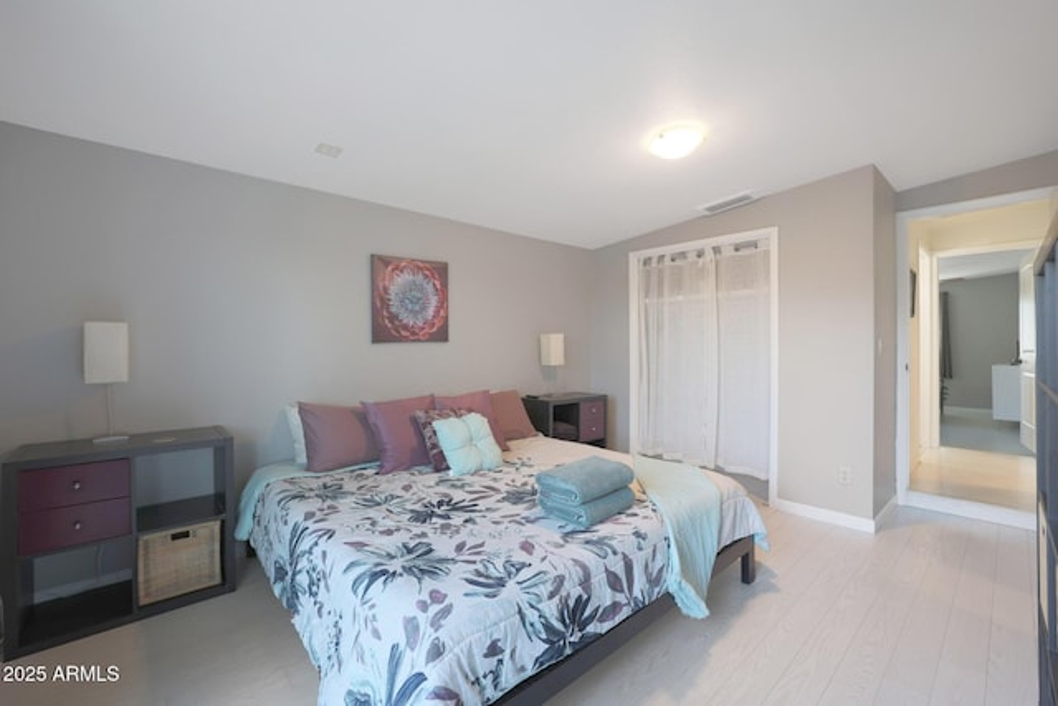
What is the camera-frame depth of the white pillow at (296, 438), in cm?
269.1
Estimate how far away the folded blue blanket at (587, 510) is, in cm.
184.5
